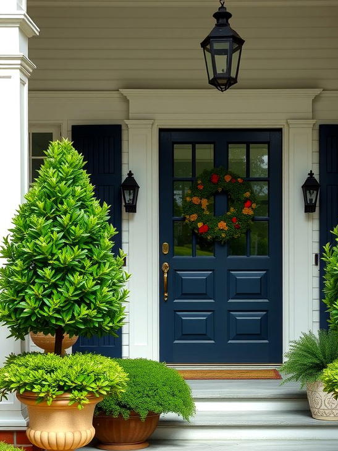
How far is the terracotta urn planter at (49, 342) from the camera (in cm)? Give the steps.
Edge pixels: (29, 335), (77, 339)
True size ≈ 34.7 cm
Apparent size = √((77 - 29)² + (339 - 335)²) = 48 px
Focal length ≈ 720 px
Depth = focal length × true size / apparent size = 720 × 34.7 / 48 = 520.5 cm
